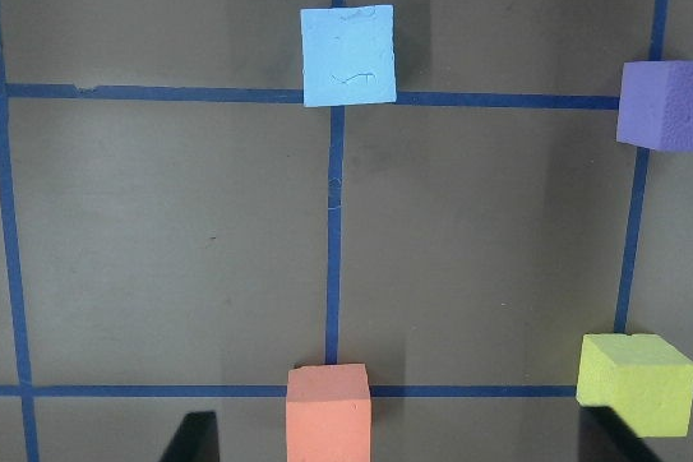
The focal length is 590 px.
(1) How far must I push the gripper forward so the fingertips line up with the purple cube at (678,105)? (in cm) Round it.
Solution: ~24cm
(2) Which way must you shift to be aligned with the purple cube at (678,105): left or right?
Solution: right
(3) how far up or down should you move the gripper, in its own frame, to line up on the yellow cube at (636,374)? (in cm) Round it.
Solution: down: 9cm
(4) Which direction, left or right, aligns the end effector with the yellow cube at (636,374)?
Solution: right
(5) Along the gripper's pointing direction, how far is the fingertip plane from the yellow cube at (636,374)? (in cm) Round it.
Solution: ~26cm
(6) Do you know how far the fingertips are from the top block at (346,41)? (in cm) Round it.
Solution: ~27cm
